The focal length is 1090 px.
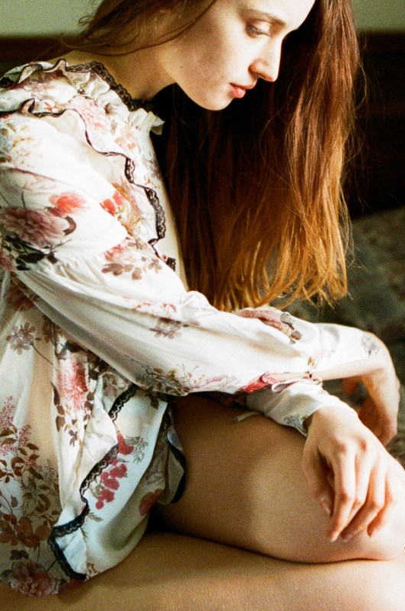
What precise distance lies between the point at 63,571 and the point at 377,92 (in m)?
1.57

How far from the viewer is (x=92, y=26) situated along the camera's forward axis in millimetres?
1137

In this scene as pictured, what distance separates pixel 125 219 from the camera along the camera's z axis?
1.09 meters

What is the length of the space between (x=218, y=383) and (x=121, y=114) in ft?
1.02

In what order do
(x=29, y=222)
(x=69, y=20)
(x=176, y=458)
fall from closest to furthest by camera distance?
(x=29, y=222), (x=176, y=458), (x=69, y=20)

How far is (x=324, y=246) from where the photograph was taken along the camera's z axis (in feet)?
4.32

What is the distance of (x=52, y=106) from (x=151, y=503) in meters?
0.41

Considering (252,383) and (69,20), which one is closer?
(252,383)

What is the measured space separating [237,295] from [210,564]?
0.42 meters

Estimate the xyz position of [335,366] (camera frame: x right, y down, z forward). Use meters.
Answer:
(0.14, 0.06, 1.14)

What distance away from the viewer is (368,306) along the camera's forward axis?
2.01 m

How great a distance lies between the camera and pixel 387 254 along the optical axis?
82.4 inches

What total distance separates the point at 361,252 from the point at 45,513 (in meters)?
1.18

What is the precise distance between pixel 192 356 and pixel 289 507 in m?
0.17

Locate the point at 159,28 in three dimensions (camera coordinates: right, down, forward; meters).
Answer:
(-0.04, -0.28, 1.10)

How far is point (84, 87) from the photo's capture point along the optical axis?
3.68ft

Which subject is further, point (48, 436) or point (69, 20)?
point (69, 20)

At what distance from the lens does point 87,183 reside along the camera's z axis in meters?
1.02

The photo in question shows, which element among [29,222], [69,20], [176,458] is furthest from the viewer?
[69,20]

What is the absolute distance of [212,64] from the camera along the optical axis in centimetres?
109

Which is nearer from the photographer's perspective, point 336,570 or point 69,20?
point 336,570

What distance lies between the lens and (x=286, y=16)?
1.09 metres

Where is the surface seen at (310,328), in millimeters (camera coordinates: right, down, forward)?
(111, 23, 1129)
